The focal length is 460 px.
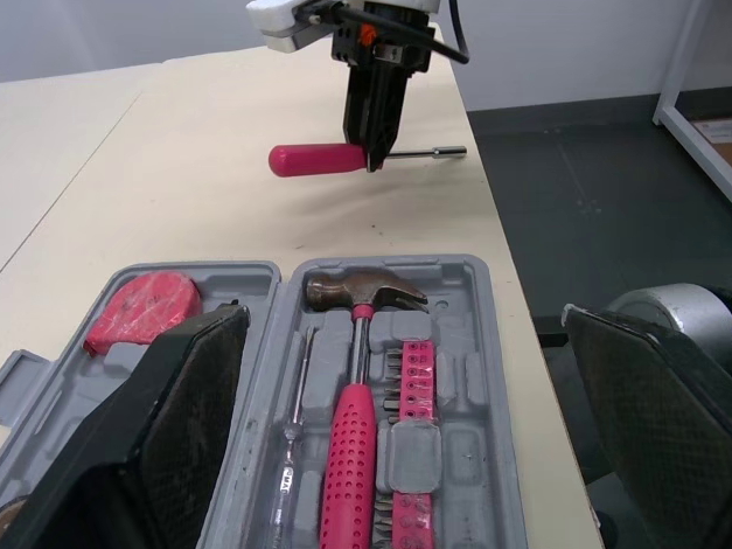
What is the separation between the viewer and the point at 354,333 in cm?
25.9

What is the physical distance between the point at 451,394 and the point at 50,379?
0.220m

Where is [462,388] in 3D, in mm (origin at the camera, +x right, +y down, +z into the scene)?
(49, 57, 231)

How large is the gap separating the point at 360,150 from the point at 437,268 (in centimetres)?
11.0

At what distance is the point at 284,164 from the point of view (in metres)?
0.302

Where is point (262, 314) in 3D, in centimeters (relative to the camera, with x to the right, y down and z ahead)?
(-6.3, 2.4, 27.8)

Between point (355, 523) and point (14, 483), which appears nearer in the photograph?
point (355, 523)

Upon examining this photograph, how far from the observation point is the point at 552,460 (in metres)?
0.212

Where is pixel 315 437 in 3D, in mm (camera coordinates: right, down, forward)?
(-24, 79, 222)

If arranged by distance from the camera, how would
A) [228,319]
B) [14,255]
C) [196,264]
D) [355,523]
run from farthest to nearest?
[14,255]
[196,264]
[355,523]
[228,319]

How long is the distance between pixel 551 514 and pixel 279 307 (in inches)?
6.87

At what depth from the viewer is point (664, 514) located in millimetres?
69

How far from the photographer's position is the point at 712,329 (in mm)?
298

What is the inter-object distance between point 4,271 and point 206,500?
0.394 m

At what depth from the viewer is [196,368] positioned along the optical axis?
0.071 m

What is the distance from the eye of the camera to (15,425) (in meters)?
0.235

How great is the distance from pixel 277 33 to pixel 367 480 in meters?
0.233

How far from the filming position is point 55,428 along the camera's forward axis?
0.801 ft

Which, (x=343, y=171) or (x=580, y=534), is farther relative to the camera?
(x=343, y=171)

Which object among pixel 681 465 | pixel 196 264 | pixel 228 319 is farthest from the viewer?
pixel 196 264

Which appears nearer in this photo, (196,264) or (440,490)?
(440,490)

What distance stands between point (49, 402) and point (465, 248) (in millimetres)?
265

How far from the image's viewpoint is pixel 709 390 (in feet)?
0.205
